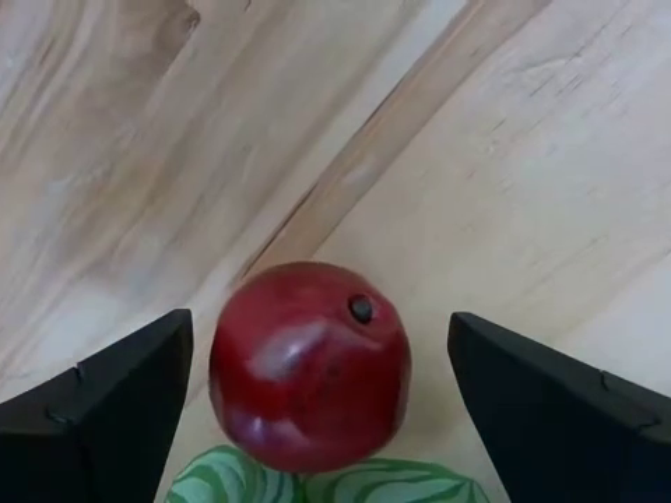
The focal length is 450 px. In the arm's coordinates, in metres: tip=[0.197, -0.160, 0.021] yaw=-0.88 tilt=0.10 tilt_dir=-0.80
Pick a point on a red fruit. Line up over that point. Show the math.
Red fruit: at (308, 366)
Where the gripper would land: (318, 334)
Offset right in the picture ≈ -0.005 m
Offset up in the picture ≈ 0.003 m
Picture right, in the arm's axes = (cos(yaw), sin(yaw)) = (cos(-0.88), sin(-0.88)) = (0.637, -0.771)
Picture up, in the arm's axes = (-sin(yaw), cos(yaw)) = (0.771, 0.637)
Move = offset right × picture right + offset up × picture up = -0.005 × (0.637, -0.771) + 0.003 × (0.771, 0.637) = (-0.001, 0.006) m
New position = tip + move = (0.197, -0.160) + (-0.001, 0.006) = (0.196, -0.154) m
Length of the move = √((-0.001)² + 0.006²) = 0.006 m
Lined up to begin with (within 0.02 m)? 0.006 < 0.02, so yes
